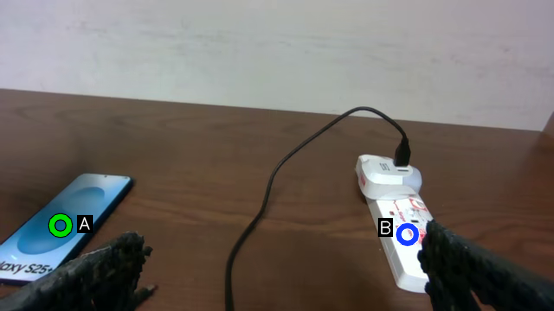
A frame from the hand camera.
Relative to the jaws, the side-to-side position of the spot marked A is 8.8 inches left.
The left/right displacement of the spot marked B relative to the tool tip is 5.3 inches right.
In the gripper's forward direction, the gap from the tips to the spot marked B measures 6.1 inches.
